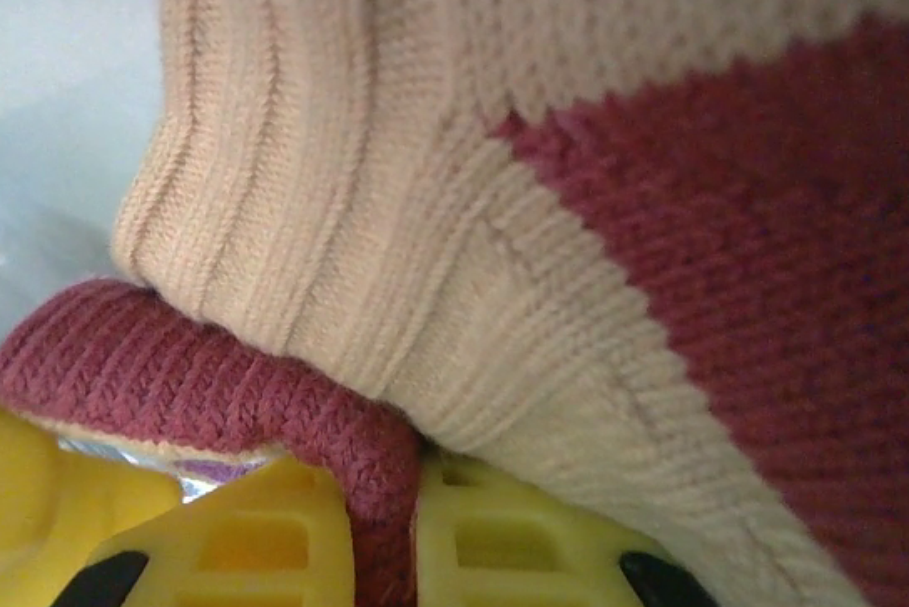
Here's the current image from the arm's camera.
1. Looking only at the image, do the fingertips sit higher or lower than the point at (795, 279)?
Lower.
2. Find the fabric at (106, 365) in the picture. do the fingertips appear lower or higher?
Lower.
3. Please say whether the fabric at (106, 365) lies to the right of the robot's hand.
No.
